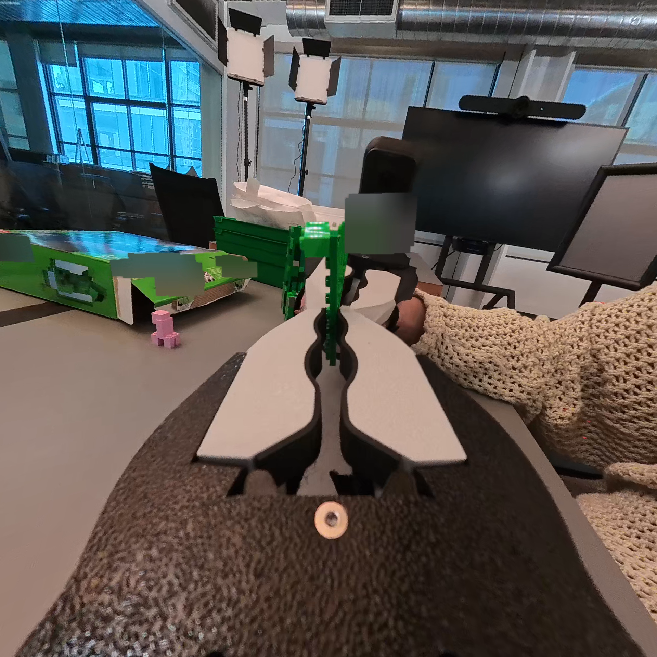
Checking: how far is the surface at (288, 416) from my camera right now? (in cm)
7.3 centimeters.
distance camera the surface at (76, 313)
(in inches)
14.2 inches.
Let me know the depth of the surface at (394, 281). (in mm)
209 millimeters.
